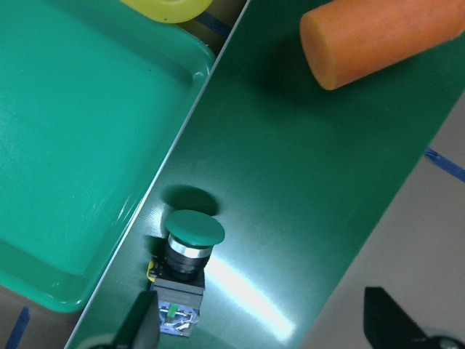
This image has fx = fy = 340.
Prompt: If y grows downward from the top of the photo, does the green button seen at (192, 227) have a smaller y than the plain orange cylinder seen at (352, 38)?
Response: no

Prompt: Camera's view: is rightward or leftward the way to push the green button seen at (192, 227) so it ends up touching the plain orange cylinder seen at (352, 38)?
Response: rightward

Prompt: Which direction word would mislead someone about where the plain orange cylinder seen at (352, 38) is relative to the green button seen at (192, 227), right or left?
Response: left

